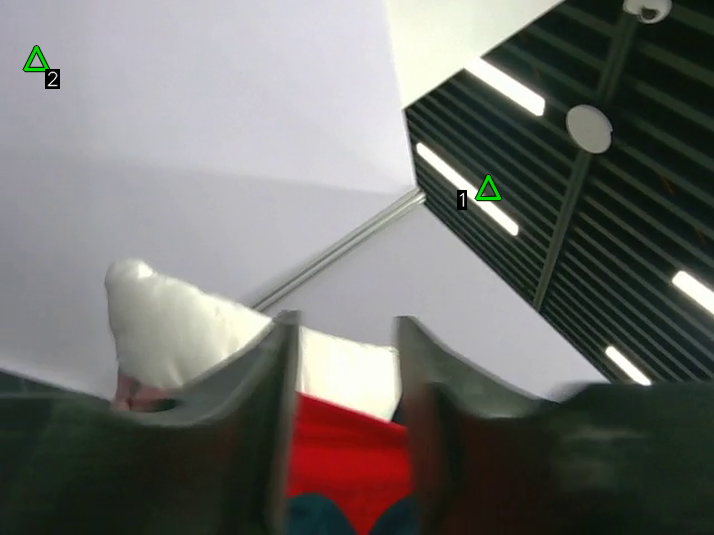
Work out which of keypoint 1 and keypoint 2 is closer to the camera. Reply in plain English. When keypoint 1 and keypoint 2 are compared by distance to the camera, the closer is keypoint 2.
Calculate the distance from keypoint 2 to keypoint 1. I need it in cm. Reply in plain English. Measured in 3D, the distance from keypoint 2 to keypoint 1 is 252.6 centimetres.
